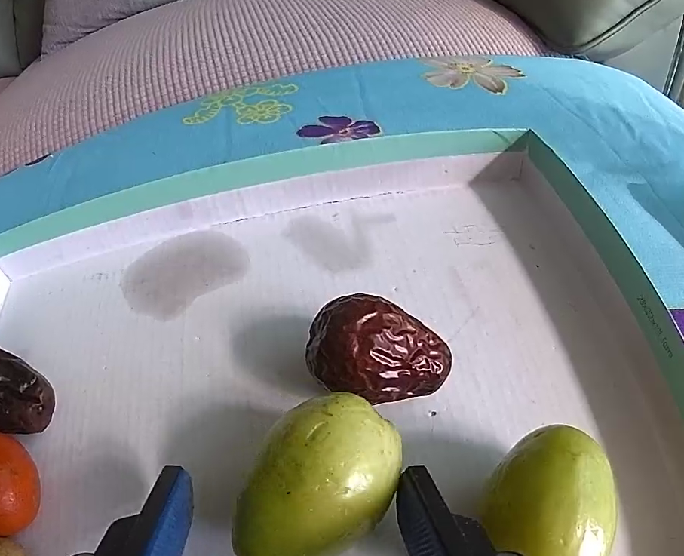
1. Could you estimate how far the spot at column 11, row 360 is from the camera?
5.8 inches
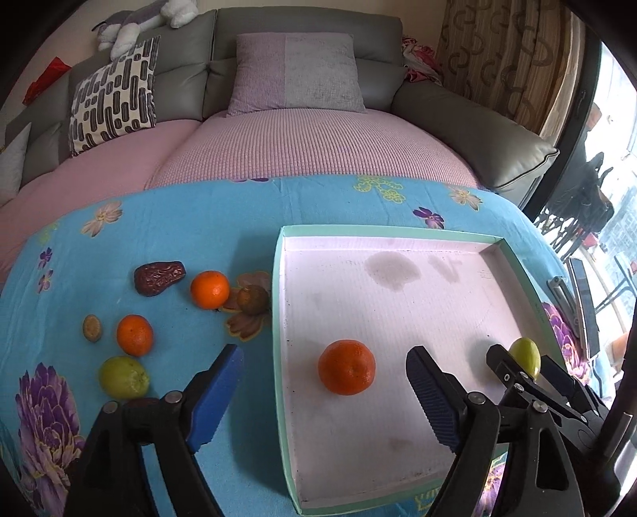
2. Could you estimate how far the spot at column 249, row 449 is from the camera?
5.3 inches
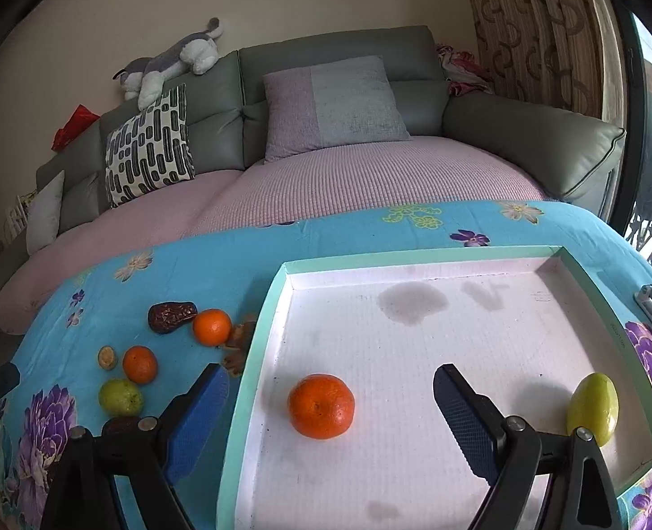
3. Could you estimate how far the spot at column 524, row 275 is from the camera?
8.9 inches
